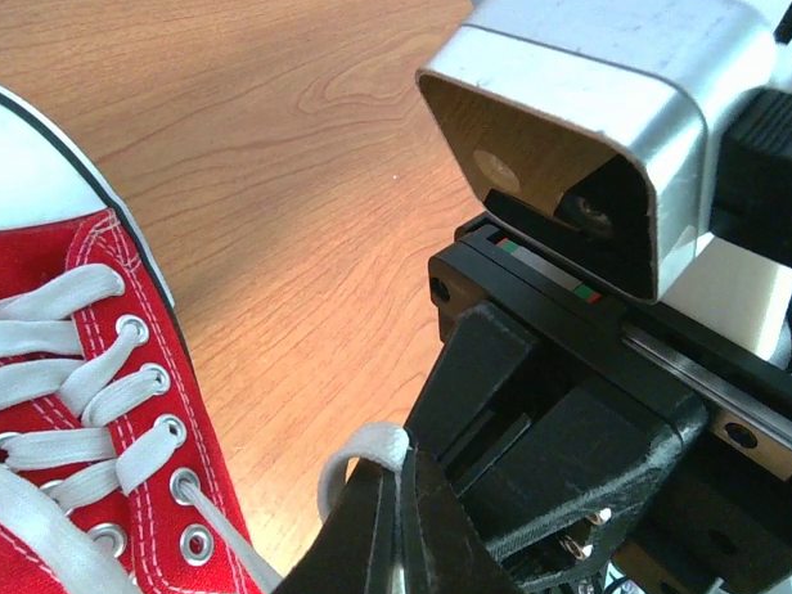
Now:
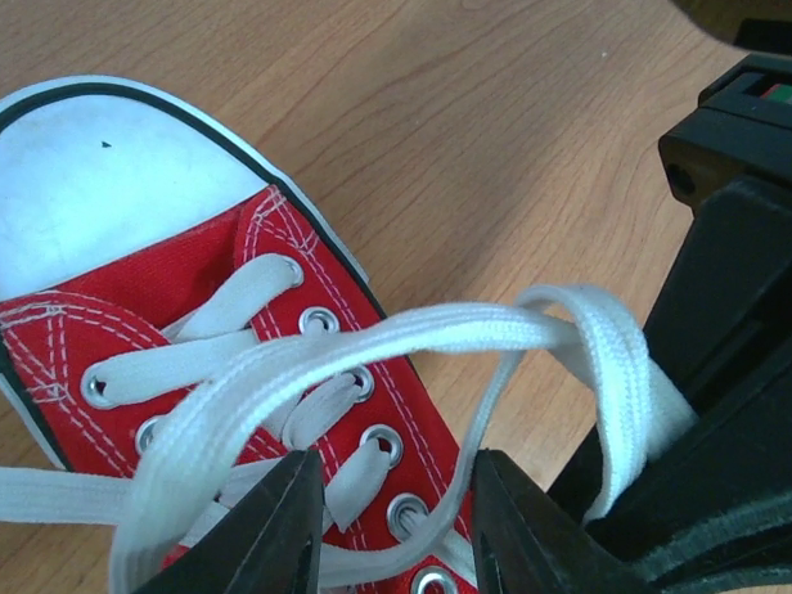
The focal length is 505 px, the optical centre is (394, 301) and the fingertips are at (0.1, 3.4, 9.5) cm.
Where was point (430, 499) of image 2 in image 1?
[202, 475]
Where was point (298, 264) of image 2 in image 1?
[122, 278]
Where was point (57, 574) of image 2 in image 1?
out of view
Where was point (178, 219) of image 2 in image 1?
[20, 216]
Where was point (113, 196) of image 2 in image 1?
out of view
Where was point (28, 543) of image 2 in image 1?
out of view
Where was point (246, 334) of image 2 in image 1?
[65, 324]
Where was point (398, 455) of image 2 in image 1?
[182, 439]
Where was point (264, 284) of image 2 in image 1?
[89, 288]
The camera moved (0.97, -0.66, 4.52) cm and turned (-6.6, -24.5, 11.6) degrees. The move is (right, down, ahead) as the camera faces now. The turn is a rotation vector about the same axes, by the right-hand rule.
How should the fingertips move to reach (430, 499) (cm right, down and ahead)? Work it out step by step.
Match in image 1: (202, 475)
Lens distortion: small
Without the rotation = (202, 475) rotated by (6.6, 24.5, -11.6) degrees = (457, 416)
Parallax in y = 416 - 499 = -83 px
Pixels from centre = 416 - 301 = 115 px
Depth = (focal length * move down - pixels from centre * move ahead) / parallax = (505 * (-0.66) - 115 * 4.52) / (-83) = (-333.3 - 519.8) / (-83) = -853.1 / (-83) = 10.3 cm
Right of the camera = (x - centre x) * depth / focal length = (430 - 394) * 10.3 / 505 = 0.7 cm
Down from the camera = (y - centre y) * depth / focal length = (499 - 301) * 10.3 / 505 = 4.0 cm
From the fingertips = (right, down, depth) - fingertips = (0.7, 4.0, 10.3) - (0.1, 3.4, 9.5) = (0.6, 0.6, 0.8) cm
If I closed now, would that point be between the fingertips? yes
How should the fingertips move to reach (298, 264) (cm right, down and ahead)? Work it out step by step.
Match in image 1: (122, 278)
Lens distortion: small
Without the rotation = (122, 278) rotated by (6.6, 24.5, -11.6) degrees = (354, 254)
Parallax in x = 354 - 298 = 56 px
Pixels from centre = 354 - 394 = -40 px
Depth = (focal length * move right - pixels from centre * move ahead) / parallax = (505 * 0.97 - (-40) * 4.52) / 56 = (489.85 - (-180.8)) / 56 = 670.65 / 56 = 12.0 cm
Right of the camera = (x - centre x) * depth / focal length = (298 - 394) * 12.0 / 505 = -2.3 cm
Down from the camera = (y - centre y) * depth / focal length = (264 - 301) * 12.0 / 505 = -0.9 cm
From the fingertips = (right, down, depth) - fingertips = (-2.3, -0.9, 12.0) - (0.1, 3.4, 9.5) = (-2.4, -4.3, 2.5) cm
If I closed now, would that point be between the fingertips? no
